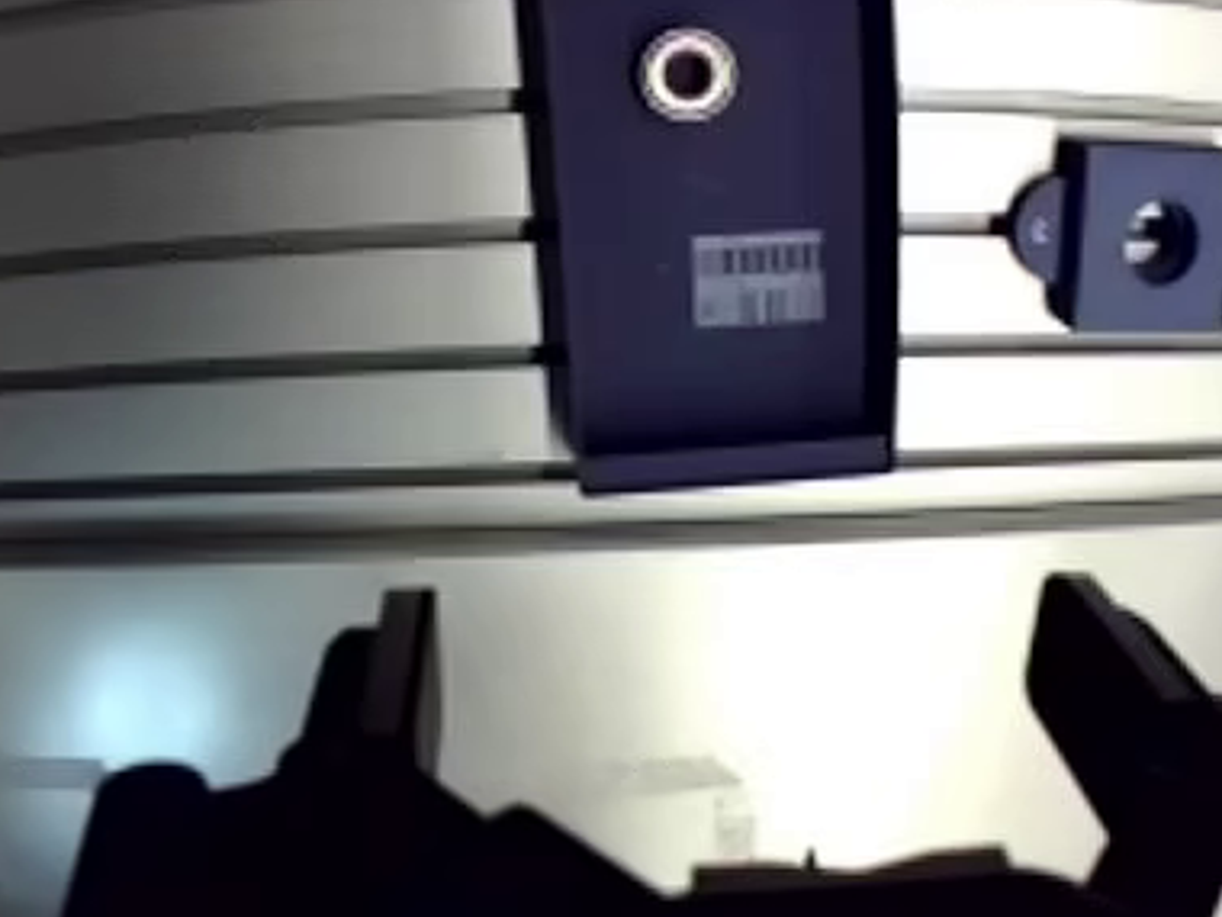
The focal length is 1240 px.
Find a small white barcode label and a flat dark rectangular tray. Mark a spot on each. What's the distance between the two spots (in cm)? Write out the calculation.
Small white barcode label: at (760, 275), depth ≈ 46.3 cm
Flat dark rectangular tray: at (615, 271), depth ≈ 46.4 cm
Offset in the image plane ≈ 5.6 cm
Depth offset = 46.4 − 46.3 = 0.1 cm
Distance = √(offset in the image plane² + depth offset²) = √(5.6² + 0.1²) = 5.6 cm
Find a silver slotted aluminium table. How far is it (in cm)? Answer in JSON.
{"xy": [133, 368], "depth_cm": 49.1}
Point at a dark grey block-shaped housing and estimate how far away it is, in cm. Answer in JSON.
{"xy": [1091, 281], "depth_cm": 44.3}
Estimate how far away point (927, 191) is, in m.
0.455
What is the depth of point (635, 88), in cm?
43.5
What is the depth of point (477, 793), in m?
0.553
